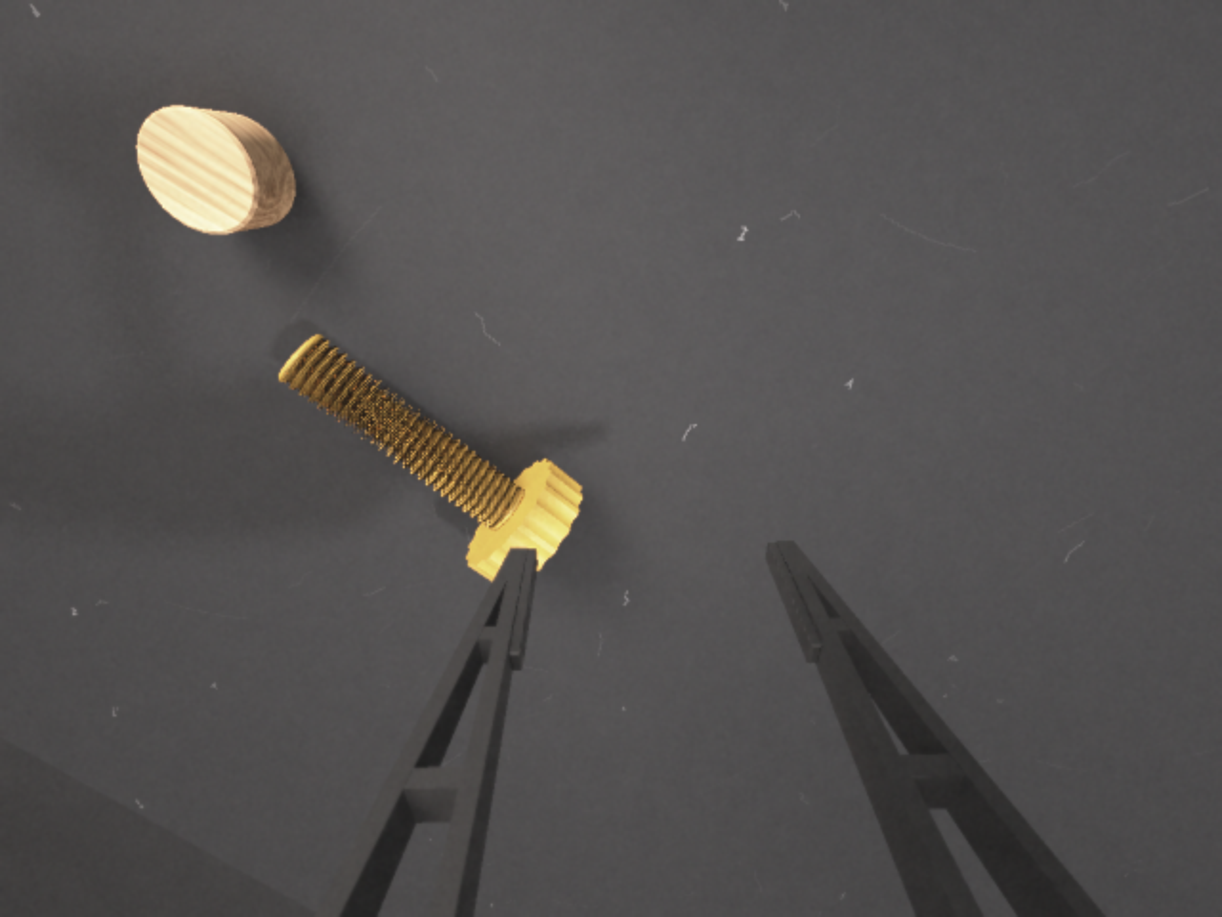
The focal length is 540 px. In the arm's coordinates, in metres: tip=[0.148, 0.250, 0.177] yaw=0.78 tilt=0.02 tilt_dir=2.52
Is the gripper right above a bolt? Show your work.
Bolt: at (443, 461)
Where the gripper would land: (635, 420)
Gap right in the image ≈ -0.066 m
Gap up in the image ≈ 0.000 m
Image right, in the arm's axes = (cos(yaw), sin(yaw)) = (cos(0.78), sin(0.78)) = (0.711, 0.703)
Image up, in the arm's axes = (-sin(yaw), cos(yaw)) = (-0.703, 0.711)
Move = gap right * image right + gap up * image up = -0.066 * (0.711, 0.703) + 0.000 * (-0.703, 0.711) = (-0.047, -0.046) m
New position = tip + move = (0.148, 0.250) + (-0.047, -0.046) = (0.101, 0.204) m
Distance to move = sqrt((-0.047)^2 + (-0.046)^2) = 0.066 m
Lined up (within 0.02 m)? 0.066 >= 0.02, so no
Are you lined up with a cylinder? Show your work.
Cylinder: at (214, 169)
Where the gripper would land: (635, 420)
Gap right in the image ≈ -0.116 m
Gap up in the image ≈ 0.088 m
Image right, in the arm's axes = (cos(yaw), sin(yaw)) = (cos(0.78), sin(0.78)) = (0.711, 0.703)
Image up, in the arm's axes = (-sin(yaw), cos(yaw)) = (-0.703, 0.711)
Move = gap right * image right + gap up * image up = -0.116 * (0.711, 0.703) + 0.088 * (-0.703, 0.711) = (-0.144, -0.019) m
New position = tip + move = (0.148, 0.250) + (-0.144, -0.019) = (0.004, 0.231) m
Distance to move = sqrt((-0.144)^2 + (-0.019)^2) = 0.145 m
Lined up (within 0.02 m)? 0.145 >= 0.02, so no
